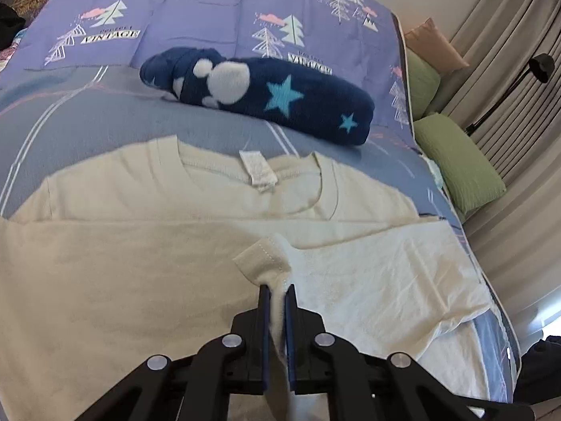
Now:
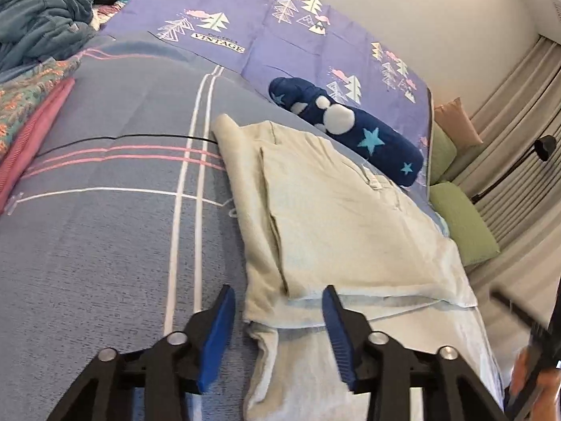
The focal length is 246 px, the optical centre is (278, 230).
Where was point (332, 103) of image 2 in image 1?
[215, 64]
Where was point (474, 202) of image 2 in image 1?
[470, 134]
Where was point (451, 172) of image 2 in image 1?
[439, 101]
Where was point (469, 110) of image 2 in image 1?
[446, 31]
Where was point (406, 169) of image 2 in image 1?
[348, 124]
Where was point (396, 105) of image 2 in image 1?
[354, 37]
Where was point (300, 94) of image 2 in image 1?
[171, 70]
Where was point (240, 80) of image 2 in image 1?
[120, 75]
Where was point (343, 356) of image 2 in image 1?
on the gripper
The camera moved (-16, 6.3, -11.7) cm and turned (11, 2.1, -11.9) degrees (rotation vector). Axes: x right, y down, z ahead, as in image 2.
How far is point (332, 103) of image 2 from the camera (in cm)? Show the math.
Match in image 1: (215, 64)
Lens distortion: too large to triangulate
Estimated depth ≈ 42.8 cm
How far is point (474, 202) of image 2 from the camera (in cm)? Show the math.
Match in image 1: (470, 134)
Lens distortion: too large to triangulate
Estimated depth ≈ 117.6 cm
